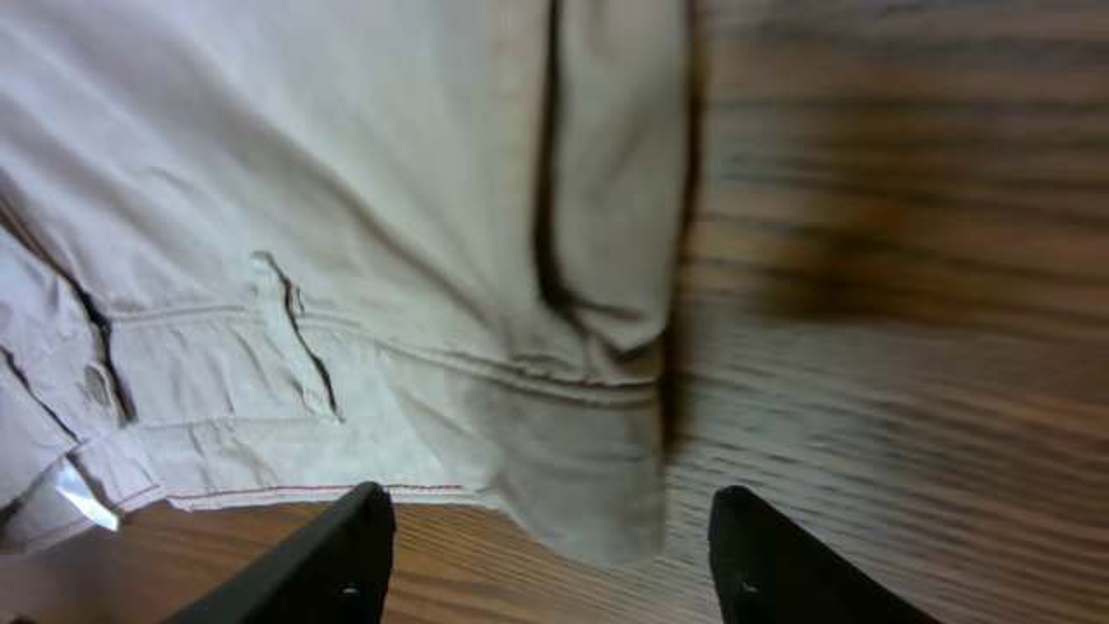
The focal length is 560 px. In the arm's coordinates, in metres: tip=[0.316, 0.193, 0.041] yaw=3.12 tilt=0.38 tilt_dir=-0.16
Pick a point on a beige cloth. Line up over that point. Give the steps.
Beige cloth: pixel (340, 210)
Going straight down, the gripper lands at: (625, 383)
Offset right in the picture ≈ -0.083 m
Offset up in the picture ≈ 0.036 m
Picture right, in the arm's axes = (cos(yaw), sin(yaw)) = (cos(3.12), sin(3.12)) = (-1.000, 0.022)
Picture up, in the arm's axes = (-sin(yaw), cos(yaw)) = (-0.022, -1.000)
Move = offset right * picture right + offset up * picture up = -0.083 * (-1.000, 0.022) + 0.036 * (-0.022, -1.000) = (0.082, -0.038) m
Goal = tip + move = (0.316, 0.193) + (0.082, -0.038) = (0.398, 0.155) m
Distance to move = sqrt(0.082^2 + (-0.038)^2) = 0.090 m
Lined up already (within 0.02 m)? 0.090 >= 0.02, so no
